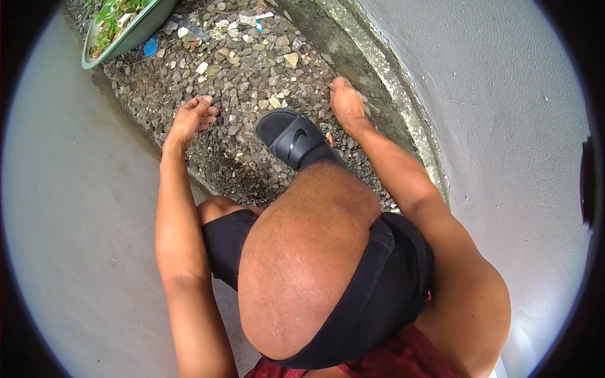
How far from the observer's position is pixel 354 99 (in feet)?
1.26

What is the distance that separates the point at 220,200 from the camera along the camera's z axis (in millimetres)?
326

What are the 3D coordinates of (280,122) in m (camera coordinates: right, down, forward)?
(-0.040, -0.146, 0.431)

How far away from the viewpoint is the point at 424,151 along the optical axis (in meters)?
0.33

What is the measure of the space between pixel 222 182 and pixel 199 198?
0.09 m

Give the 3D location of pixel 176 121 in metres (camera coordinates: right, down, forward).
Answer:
(-0.226, -0.118, 0.293)

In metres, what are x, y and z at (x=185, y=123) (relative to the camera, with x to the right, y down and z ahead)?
(-0.202, -0.110, 0.291)

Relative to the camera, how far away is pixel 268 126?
0.44m

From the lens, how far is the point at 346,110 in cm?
39.3

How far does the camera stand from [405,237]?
0.15 metres

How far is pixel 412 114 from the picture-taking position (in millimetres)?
293

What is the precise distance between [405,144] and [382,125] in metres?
0.08

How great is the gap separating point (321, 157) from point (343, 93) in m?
0.17

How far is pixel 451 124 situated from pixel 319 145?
1.004 feet

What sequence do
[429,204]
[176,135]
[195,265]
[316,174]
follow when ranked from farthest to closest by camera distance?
[176,135] → [429,204] → [195,265] → [316,174]

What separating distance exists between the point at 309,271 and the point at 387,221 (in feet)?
0.37

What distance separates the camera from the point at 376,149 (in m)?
0.35

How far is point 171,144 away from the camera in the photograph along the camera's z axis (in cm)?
27.6

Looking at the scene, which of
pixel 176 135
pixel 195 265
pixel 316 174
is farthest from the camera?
pixel 176 135

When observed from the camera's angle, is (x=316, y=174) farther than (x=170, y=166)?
No

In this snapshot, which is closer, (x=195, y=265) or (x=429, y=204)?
(x=195, y=265)

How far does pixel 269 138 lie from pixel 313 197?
0.32 metres
